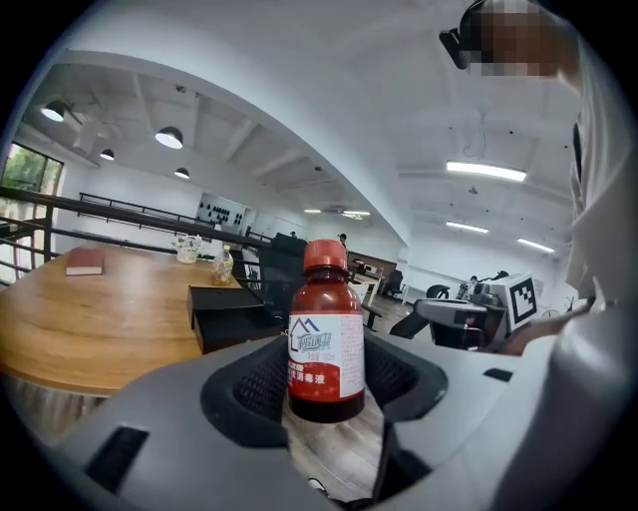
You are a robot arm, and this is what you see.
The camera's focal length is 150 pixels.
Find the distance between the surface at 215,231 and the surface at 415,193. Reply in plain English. About 4.68 m, straight-line.
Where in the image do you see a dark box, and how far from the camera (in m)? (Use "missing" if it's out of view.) 230,314, 0.42 m
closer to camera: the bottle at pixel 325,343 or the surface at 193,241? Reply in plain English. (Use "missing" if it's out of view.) The nearer one is the bottle at pixel 325,343.
